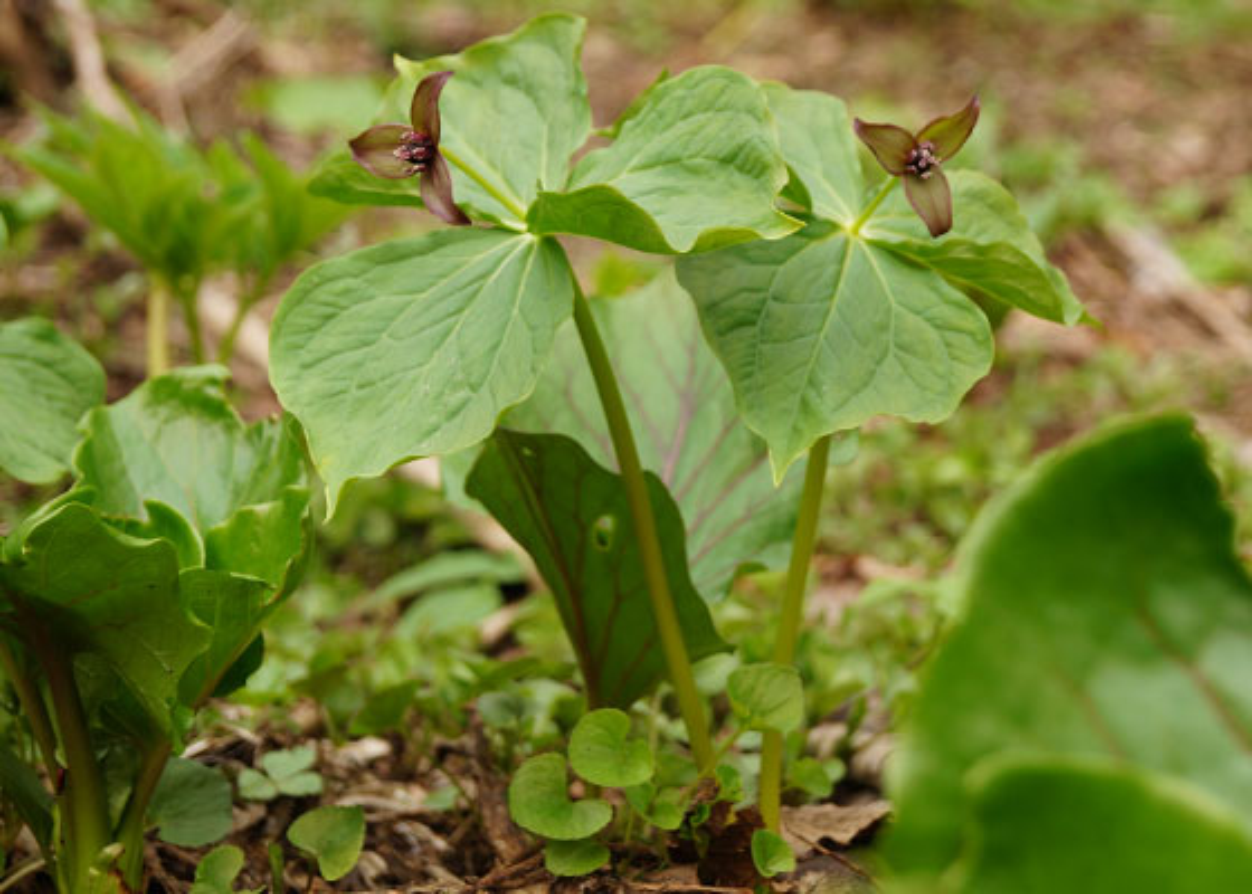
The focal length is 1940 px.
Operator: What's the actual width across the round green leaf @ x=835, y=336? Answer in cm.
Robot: Somewhere near 11 cm.
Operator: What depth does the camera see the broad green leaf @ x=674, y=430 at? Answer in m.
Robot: About 0.84 m from the camera.
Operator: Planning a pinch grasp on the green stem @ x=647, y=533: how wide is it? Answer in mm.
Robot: My estimate is 7 mm.
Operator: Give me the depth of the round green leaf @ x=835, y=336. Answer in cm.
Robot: The round green leaf @ x=835, y=336 sits about 68 cm away.
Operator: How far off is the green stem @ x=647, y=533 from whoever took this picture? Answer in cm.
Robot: Approximately 72 cm.
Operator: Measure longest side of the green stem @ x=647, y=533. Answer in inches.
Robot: I'd put the green stem @ x=647, y=533 at 8 in.
